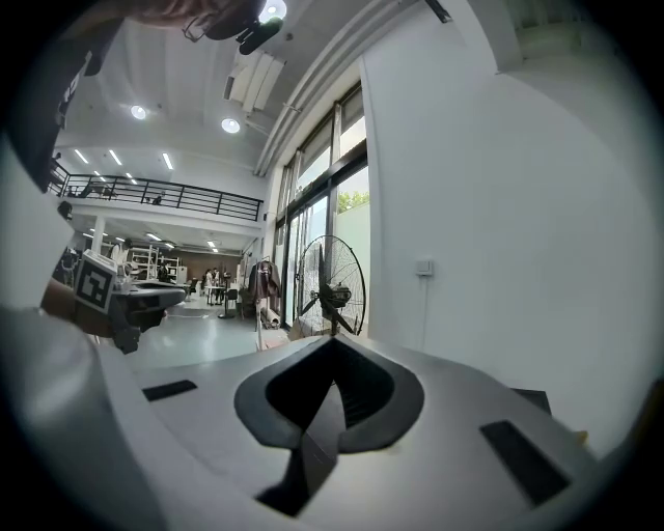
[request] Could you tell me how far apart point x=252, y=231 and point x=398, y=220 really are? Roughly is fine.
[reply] 471 centimeters
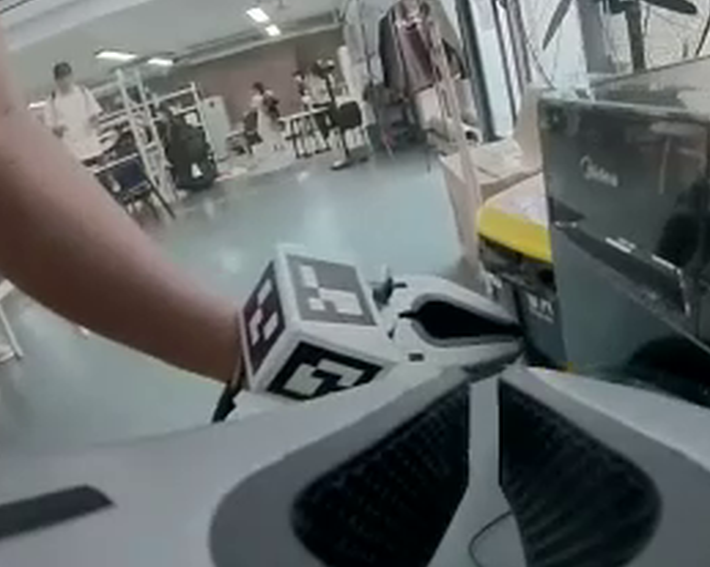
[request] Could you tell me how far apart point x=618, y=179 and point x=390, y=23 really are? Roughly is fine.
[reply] 343 centimeters
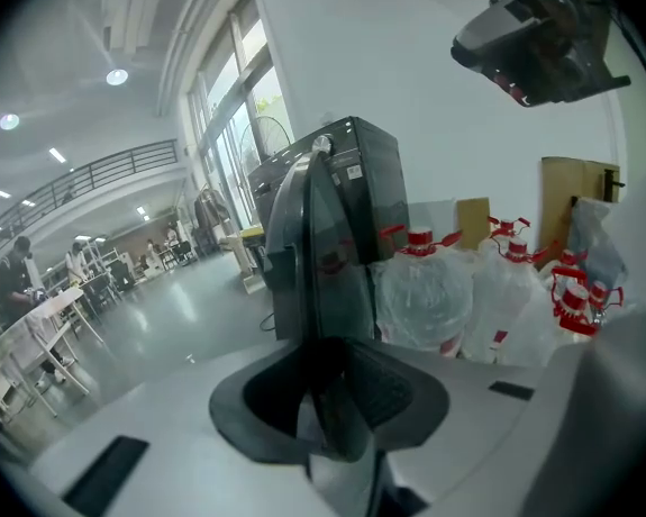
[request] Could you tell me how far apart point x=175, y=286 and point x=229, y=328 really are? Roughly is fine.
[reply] 213 centimeters
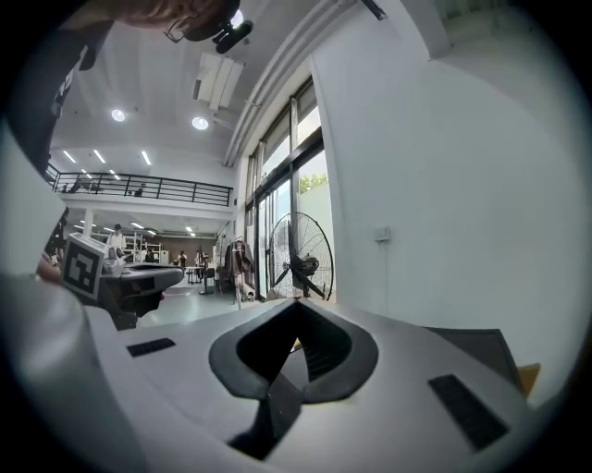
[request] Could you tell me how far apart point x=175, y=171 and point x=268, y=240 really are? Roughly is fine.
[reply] 432 centimeters
